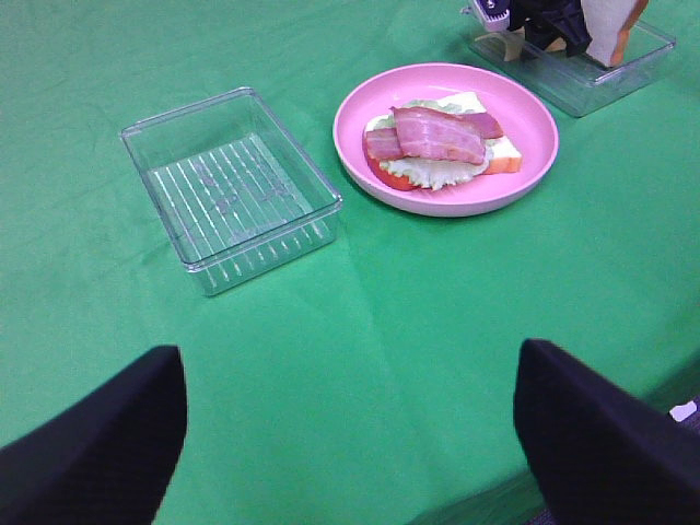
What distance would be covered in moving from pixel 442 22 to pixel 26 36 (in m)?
0.54

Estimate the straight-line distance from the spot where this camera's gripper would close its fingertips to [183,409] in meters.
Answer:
0.04

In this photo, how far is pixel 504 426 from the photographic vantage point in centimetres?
35.9

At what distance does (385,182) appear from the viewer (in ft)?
1.63

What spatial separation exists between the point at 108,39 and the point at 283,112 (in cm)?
28.4

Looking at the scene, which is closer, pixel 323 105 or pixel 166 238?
pixel 166 238

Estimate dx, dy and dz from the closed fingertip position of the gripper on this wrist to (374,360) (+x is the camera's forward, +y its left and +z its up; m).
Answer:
(0.270, -0.019, -0.057)

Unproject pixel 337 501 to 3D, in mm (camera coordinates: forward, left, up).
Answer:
(332, 6, -160)

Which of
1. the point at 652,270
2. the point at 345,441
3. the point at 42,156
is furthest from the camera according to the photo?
the point at 42,156

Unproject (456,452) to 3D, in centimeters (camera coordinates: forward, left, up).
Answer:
(34.9, -7.0, -13.7)

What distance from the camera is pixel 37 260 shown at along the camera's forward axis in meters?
0.46

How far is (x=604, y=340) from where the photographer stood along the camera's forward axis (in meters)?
0.40

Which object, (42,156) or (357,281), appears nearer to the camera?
(357,281)

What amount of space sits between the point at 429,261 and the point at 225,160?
0.757 feet

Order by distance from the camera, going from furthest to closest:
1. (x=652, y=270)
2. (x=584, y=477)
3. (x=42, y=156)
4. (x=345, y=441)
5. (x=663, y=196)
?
1. (x=42, y=156)
2. (x=663, y=196)
3. (x=652, y=270)
4. (x=345, y=441)
5. (x=584, y=477)

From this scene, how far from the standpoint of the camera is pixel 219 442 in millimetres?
357

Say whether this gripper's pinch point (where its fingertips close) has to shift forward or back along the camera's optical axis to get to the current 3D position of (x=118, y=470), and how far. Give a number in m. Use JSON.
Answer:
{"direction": "back", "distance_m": 0.032}

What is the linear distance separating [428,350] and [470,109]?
264mm

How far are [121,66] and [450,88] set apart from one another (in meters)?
0.39

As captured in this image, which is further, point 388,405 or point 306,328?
point 306,328

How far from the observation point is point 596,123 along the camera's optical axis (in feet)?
1.84

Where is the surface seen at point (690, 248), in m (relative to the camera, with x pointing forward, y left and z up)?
(0.451, -0.283, -0.008)

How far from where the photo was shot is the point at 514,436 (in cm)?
35.4

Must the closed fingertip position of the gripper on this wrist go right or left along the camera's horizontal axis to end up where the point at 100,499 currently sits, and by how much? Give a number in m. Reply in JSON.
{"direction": "left", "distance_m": 0.037}

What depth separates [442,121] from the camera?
0.47 m

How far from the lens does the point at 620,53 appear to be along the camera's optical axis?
0.61m

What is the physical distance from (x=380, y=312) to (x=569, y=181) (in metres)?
0.23
